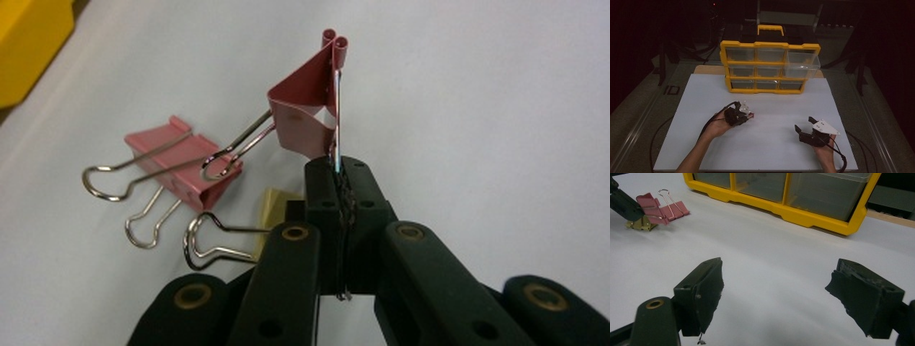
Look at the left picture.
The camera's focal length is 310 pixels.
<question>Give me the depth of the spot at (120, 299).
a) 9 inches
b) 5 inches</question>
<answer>b</answer>
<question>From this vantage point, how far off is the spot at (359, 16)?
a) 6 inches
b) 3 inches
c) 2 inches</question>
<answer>a</answer>
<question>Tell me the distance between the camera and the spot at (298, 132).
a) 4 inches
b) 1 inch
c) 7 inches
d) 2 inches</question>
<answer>a</answer>
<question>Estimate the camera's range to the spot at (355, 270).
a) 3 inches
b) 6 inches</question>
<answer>a</answer>
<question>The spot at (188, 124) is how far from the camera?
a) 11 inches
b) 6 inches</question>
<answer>b</answer>
